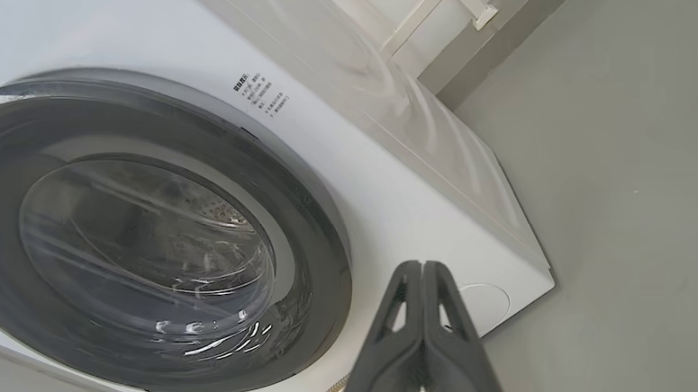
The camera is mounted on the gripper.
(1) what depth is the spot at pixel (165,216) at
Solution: 0.560 m or so.
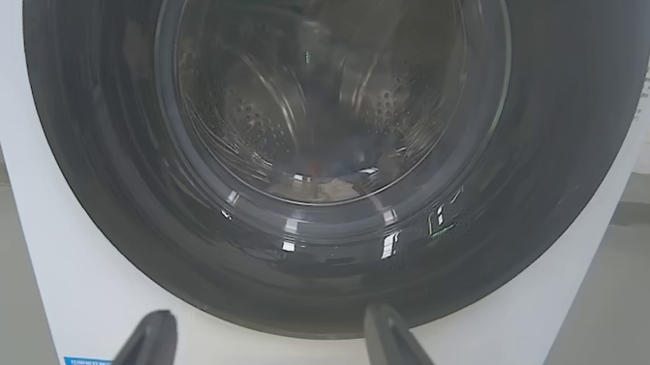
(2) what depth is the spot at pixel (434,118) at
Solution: 0.440 m or so.
